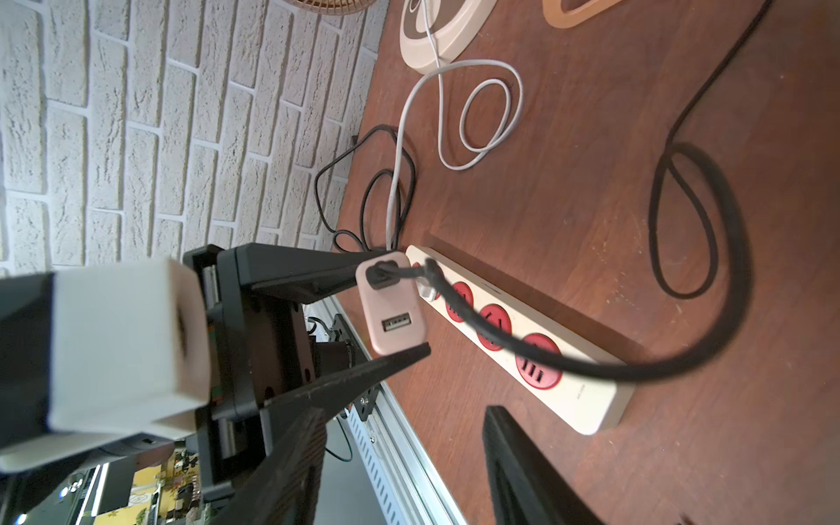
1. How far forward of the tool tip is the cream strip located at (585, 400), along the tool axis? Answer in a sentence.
The cream strip located at (585, 400) lies ahead of the gripper tips, along the gripper axis, by 0.069 m.
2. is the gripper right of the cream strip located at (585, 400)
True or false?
false
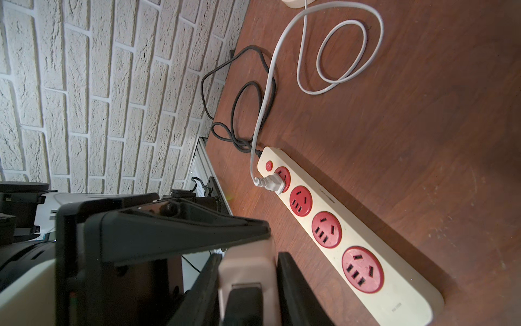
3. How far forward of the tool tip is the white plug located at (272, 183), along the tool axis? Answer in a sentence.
The white plug located at (272, 183) lies ahead of the gripper tips, along the gripper axis, by 0.158 m.
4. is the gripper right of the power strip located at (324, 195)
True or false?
false
